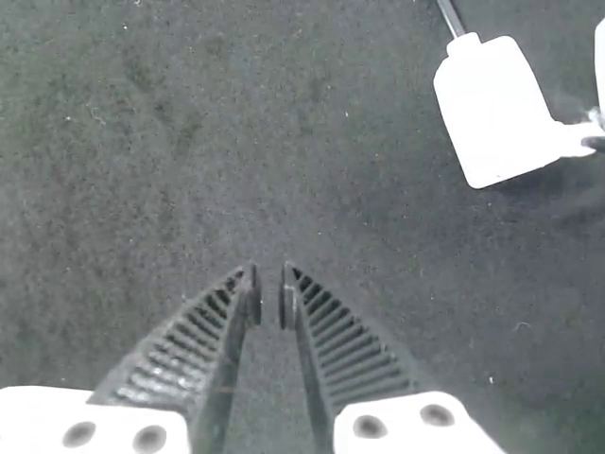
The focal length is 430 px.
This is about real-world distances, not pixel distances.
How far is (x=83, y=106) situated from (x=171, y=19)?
2.15 inches

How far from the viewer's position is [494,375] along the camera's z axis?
15.8 cm

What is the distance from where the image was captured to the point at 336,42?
0.176m

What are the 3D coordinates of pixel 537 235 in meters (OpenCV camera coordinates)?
(0.089, 0.005, 0.160)

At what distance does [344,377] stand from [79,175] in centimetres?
15.6

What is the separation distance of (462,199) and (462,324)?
4.8 centimetres

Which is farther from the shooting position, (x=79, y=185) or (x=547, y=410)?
(x=79, y=185)

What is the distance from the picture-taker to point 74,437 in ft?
0.237

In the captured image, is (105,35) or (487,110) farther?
(105,35)

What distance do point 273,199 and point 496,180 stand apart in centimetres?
8.5

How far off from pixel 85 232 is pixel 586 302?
0.660 ft

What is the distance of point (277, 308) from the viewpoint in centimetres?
17.2

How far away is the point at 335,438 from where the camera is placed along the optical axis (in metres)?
0.075

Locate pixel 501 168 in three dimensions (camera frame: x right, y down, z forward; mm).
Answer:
(75, -19, 158)

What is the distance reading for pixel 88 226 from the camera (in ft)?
0.617

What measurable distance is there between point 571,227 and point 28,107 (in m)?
0.233

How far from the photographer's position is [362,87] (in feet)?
0.570

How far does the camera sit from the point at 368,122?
0.566 feet

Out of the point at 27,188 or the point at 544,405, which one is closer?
the point at 544,405

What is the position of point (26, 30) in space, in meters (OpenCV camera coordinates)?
(-0.125, -0.088, 0.199)

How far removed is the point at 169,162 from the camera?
18.4 centimetres
